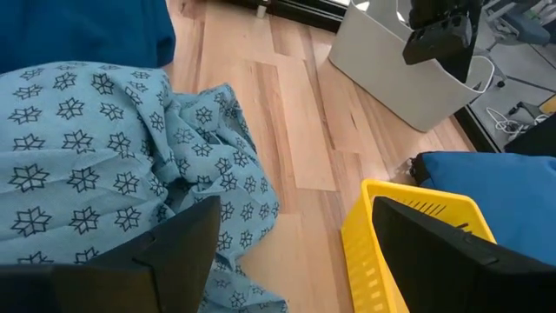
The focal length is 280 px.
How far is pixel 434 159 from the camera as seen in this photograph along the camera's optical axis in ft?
0.927

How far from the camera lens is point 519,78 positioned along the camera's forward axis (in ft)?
10.223

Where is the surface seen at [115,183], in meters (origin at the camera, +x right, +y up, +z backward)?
(-0.063, -0.010, -0.109)

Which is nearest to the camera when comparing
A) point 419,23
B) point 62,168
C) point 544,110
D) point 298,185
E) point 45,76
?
point 62,168

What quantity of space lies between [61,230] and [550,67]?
531.0 centimetres

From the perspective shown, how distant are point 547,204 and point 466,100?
0.138 m

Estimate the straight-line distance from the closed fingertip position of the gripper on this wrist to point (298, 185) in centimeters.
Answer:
14.6

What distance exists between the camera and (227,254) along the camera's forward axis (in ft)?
0.465

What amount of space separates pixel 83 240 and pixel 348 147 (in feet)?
0.852

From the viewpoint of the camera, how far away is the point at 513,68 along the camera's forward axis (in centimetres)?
323.8

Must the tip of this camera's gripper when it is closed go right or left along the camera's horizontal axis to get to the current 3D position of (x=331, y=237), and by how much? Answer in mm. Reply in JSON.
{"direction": "right", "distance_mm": 36}

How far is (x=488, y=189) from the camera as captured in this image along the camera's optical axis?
9.88 inches

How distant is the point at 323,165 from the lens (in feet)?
0.918

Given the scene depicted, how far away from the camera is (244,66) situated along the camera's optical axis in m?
0.330

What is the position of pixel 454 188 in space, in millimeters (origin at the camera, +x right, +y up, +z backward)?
(166, -28, -258)

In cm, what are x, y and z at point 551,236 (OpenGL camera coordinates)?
(22.1, -6.3, -22.3)

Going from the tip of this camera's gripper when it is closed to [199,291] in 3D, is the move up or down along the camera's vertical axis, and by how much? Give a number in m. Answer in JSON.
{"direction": "down", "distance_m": 0.022}

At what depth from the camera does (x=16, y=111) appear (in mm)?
104

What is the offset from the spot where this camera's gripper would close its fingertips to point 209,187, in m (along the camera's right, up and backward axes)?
(-0.042, 0.005, -0.024)

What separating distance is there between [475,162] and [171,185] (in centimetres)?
28.2

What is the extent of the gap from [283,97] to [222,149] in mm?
193

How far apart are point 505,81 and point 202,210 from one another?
12.844 ft

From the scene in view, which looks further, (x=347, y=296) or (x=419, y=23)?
(x=419, y=23)

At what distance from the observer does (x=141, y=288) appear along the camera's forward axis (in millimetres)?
52

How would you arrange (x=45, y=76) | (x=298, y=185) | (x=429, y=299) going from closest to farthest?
(x=429, y=299)
(x=45, y=76)
(x=298, y=185)

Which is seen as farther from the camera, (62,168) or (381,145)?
(381,145)
